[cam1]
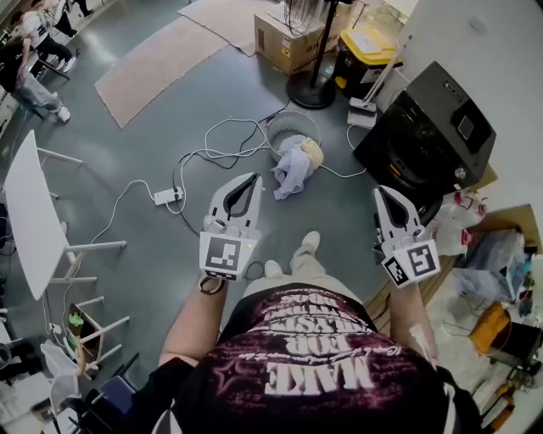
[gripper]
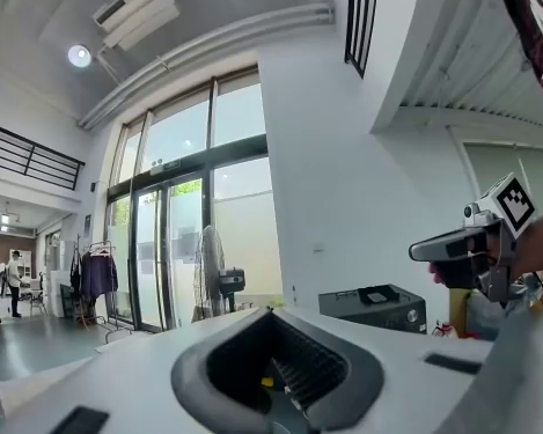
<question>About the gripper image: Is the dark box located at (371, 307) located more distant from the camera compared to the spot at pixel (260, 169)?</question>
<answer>No</answer>
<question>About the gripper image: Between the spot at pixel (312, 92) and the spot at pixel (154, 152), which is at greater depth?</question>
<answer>The spot at pixel (154, 152)</answer>
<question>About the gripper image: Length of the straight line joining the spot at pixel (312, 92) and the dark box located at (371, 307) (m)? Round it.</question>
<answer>Approximately 2.3 metres</answer>
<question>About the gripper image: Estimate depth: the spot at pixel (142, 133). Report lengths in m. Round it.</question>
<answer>Approximately 2.9 metres</answer>
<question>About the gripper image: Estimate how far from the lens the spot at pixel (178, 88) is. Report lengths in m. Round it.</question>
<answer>Approximately 2.8 metres</answer>
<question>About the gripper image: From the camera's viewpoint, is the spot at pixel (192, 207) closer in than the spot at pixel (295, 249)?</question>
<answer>No</answer>
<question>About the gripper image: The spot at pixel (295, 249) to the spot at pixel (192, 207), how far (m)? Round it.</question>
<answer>Approximately 1.6 metres</answer>
